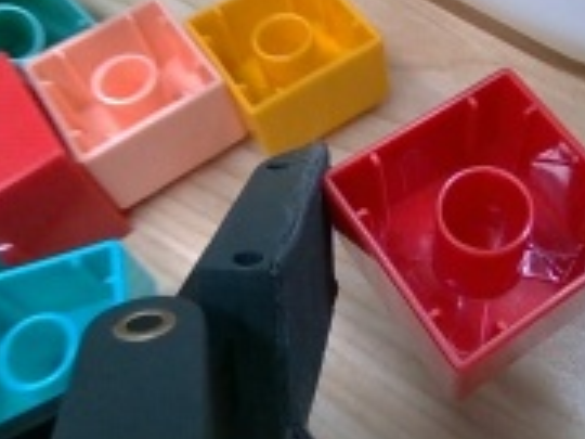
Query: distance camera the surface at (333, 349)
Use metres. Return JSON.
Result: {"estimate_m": 0.138}
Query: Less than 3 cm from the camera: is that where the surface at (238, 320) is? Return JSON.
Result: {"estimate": false}
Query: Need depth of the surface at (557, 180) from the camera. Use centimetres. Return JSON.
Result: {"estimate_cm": 9.4}
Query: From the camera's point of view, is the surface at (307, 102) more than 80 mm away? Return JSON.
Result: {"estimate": true}
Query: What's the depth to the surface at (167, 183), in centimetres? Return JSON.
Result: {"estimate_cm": 15.8}
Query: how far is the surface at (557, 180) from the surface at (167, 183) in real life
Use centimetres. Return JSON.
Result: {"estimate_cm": 8.9}
